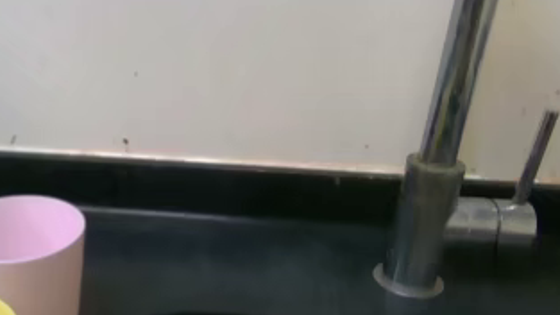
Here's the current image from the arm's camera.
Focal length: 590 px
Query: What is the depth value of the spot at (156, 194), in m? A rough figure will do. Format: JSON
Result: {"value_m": 0.49}
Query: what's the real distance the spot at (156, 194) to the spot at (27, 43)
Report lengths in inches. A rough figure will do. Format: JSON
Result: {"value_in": 6}
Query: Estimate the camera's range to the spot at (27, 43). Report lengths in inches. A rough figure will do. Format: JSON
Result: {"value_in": 18}
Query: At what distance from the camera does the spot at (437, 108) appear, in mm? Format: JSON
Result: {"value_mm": 388}
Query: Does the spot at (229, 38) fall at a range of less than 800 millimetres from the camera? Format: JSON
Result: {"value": true}
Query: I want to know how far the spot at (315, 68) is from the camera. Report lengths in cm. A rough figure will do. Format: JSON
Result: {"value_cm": 48}
